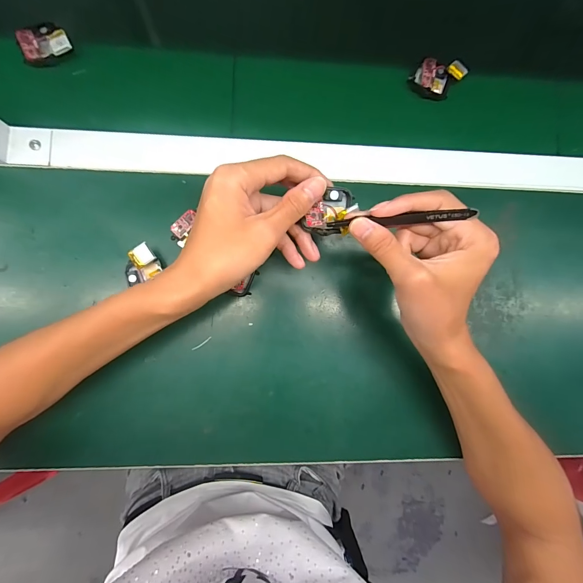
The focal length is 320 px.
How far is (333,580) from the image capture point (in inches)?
11.64

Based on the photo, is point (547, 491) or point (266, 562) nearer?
point (547, 491)

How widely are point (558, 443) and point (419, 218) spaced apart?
0.32 m

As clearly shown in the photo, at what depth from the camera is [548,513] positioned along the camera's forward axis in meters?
0.28

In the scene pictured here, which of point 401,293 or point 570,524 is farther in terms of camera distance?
point 570,524

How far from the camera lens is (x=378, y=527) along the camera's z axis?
1024 mm

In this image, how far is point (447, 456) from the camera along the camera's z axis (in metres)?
0.34

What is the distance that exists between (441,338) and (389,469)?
3.255ft

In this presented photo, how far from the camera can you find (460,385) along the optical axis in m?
0.27

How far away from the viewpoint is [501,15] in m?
1.01

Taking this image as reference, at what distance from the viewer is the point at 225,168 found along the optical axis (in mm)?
226

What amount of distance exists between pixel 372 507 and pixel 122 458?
3.244ft

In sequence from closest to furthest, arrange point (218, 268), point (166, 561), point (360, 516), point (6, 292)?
point (218, 268), point (166, 561), point (6, 292), point (360, 516)

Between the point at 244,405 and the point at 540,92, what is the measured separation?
479 mm

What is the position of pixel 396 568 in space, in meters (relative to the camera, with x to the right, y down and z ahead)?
(0.329, 0.868, 1.003)

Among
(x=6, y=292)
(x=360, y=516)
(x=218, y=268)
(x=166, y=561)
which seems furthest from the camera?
(x=360, y=516)

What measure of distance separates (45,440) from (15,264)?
0.17 m

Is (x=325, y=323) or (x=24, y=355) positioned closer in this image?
(x=24, y=355)

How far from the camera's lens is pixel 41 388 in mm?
243

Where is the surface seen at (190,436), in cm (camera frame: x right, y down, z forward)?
(-10.3, 14.7, 32.4)

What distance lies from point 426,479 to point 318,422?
37.59 inches

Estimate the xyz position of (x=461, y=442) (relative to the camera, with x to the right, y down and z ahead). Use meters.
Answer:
(0.171, 0.151, 0.321)

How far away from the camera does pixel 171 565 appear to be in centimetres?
27.6
